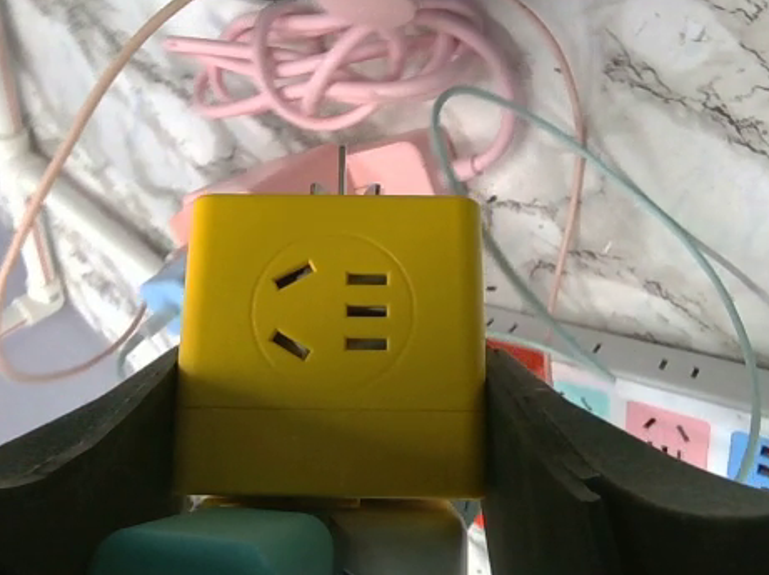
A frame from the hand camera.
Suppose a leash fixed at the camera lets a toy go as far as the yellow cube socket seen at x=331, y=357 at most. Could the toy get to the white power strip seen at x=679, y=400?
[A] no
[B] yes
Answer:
A
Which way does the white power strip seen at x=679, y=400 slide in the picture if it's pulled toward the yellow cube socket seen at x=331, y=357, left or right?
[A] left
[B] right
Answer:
A
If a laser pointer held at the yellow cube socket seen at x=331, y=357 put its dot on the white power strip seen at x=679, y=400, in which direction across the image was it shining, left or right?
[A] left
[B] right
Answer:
B
